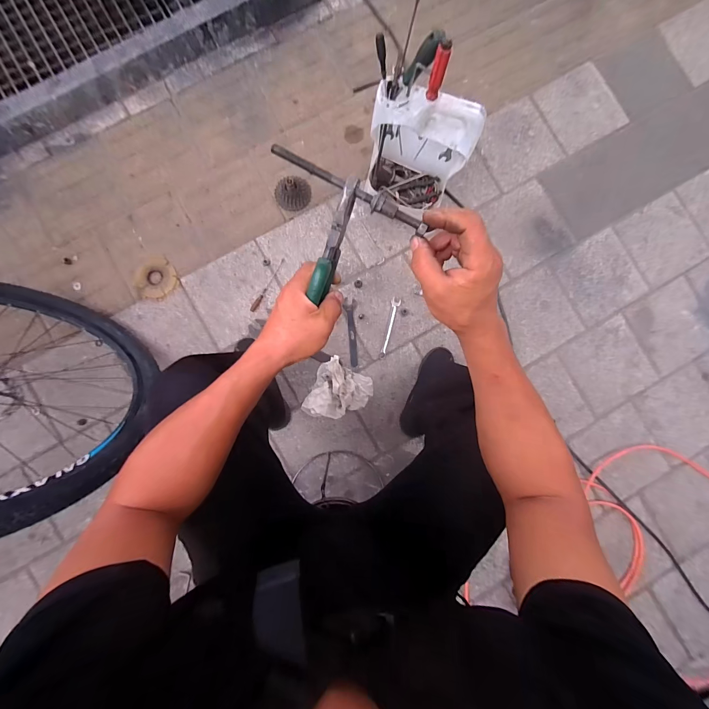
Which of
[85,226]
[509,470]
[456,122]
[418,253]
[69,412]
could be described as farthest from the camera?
[85,226]

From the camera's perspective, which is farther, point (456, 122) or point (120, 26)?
point (120, 26)

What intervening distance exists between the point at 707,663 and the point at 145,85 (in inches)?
94.29

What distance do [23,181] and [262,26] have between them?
84.5cm

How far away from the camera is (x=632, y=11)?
3.240 feet

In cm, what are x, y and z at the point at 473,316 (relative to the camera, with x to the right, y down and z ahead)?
(13.0, -4.2, 33.9)

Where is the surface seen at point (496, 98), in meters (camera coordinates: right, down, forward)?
(0.452, -0.819, 0.989)

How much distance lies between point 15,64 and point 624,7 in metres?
1.916

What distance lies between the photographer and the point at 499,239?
0.956 metres

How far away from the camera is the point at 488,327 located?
0.349 metres

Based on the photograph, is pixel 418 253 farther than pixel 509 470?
No

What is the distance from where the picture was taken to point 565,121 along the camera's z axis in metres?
0.987

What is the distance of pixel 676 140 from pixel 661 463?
1.056 m

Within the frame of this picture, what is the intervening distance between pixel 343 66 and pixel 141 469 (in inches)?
47.62

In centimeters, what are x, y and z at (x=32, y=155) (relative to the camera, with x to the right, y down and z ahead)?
(-93.8, -58.0, 90.4)

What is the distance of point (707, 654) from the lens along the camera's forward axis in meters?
0.923

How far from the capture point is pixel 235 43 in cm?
94.0

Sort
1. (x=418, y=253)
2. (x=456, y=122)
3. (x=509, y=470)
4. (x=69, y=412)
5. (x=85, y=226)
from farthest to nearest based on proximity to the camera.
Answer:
(x=85, y=226)
(x=69, y=412)
(x=456, y=122)
(x=509, y=470)
(x=418, y=253)

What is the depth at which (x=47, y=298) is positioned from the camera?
2.639 feet

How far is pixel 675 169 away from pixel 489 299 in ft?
4.185

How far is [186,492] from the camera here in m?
0.346

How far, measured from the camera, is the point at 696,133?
3.355 feet
